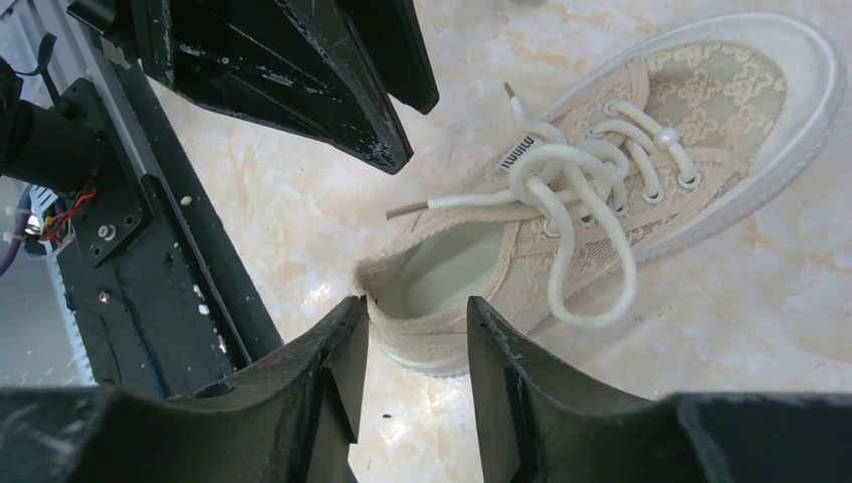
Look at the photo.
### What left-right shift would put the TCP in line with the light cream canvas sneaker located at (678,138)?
11.1 centimeters to the right

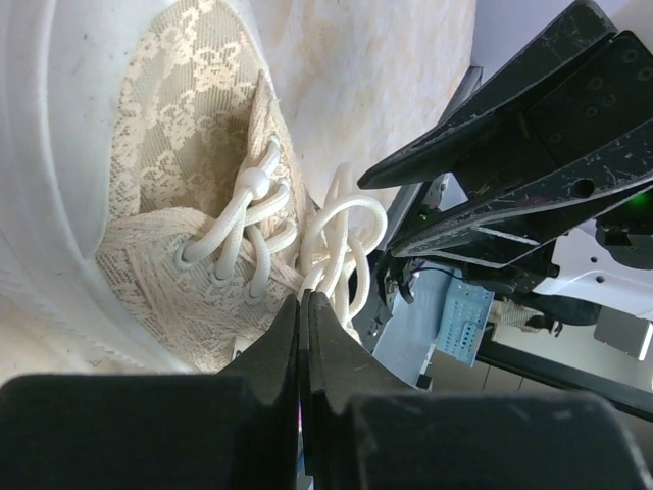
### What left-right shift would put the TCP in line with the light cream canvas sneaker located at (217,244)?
2.5 centimeters to the left

